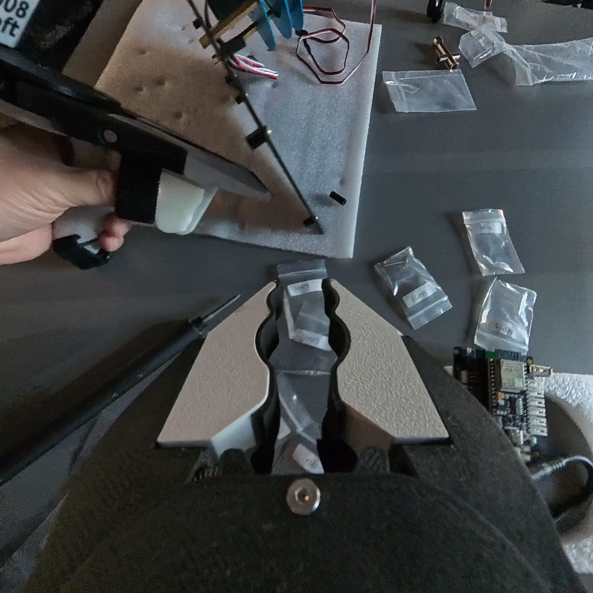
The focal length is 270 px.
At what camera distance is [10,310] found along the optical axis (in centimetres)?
21.7

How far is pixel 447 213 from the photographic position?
0.823 ft

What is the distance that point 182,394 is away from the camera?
0.245 ft

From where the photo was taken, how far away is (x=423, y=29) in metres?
0.34

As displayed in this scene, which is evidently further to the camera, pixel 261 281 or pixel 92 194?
pixel 261 281

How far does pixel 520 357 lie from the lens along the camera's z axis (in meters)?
0.18

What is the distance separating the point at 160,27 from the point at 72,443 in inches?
16.66

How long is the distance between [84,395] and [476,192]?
14.51 inches

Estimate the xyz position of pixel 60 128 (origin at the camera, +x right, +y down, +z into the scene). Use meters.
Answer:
(-0.116, -0.083, 0.144)

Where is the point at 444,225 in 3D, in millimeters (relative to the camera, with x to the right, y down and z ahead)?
(135, -64, 247)

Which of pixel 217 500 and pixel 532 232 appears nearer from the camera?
pixel 217 500

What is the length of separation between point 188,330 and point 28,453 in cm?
11.7

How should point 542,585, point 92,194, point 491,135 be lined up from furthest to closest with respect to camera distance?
1. point 491,135
2. point 92,194
3. point 542,585

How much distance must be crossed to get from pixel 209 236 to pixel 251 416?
0.657 ft

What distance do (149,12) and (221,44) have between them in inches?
7.73

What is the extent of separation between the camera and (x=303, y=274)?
22.7cm

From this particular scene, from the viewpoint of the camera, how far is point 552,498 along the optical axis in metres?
0.17

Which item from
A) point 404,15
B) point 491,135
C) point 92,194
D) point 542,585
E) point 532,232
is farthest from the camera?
point 404,15

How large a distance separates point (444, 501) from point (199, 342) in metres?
0.08

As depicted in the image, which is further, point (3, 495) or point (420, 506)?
point (3, 495)

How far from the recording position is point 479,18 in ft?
1.10

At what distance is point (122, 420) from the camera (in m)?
0.07

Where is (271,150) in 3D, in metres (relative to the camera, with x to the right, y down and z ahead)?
(-0.021, -0.124, 0.241)
